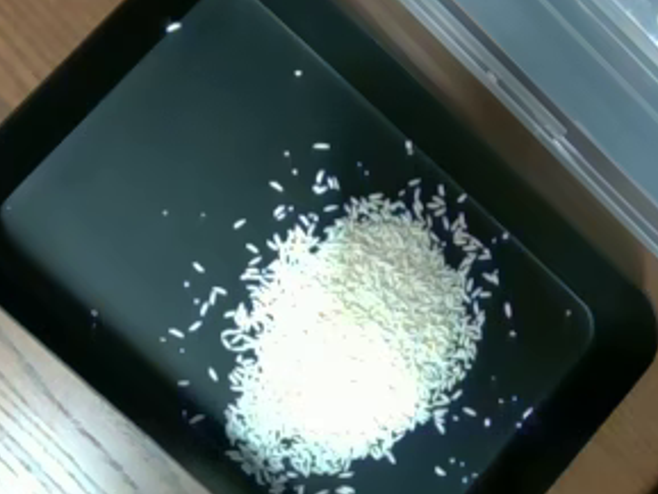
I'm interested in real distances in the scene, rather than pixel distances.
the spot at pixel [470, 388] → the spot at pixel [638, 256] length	4.2 inches
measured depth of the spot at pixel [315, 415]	13.5 inches
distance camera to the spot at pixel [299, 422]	13.4 inches
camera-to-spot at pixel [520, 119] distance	14.4 inches
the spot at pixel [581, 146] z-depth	14.4 inches
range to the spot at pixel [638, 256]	14.5 inches
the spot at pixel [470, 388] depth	13.9 inches
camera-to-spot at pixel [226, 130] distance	13.7 inches
